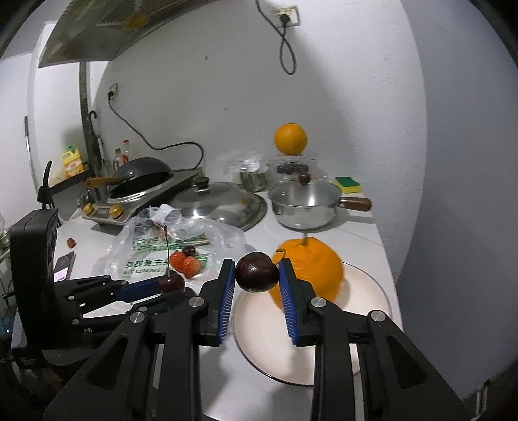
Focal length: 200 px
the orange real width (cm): 9.5
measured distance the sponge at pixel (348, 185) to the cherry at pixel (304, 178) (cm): 23.2
